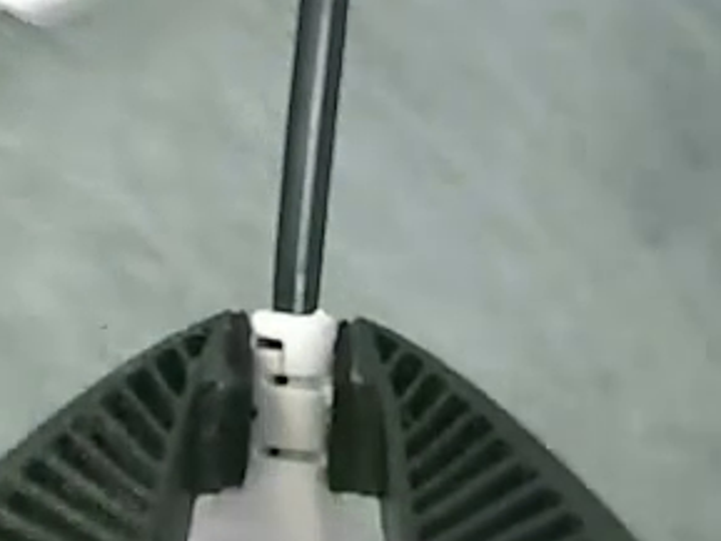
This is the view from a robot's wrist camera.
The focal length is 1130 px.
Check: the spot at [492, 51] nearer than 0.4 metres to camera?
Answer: Yes
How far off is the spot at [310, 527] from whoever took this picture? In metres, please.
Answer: Close to 0.126 metres.
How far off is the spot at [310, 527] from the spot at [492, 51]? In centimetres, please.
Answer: Estimated: 19.8 centimetres.
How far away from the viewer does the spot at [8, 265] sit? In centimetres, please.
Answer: I'd estimate 29.2 centimetres.
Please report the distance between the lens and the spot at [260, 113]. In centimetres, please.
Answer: It's 29.5 centimetres away.
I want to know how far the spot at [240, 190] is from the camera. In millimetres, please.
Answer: It's roughly 295 millimetres from the lens.
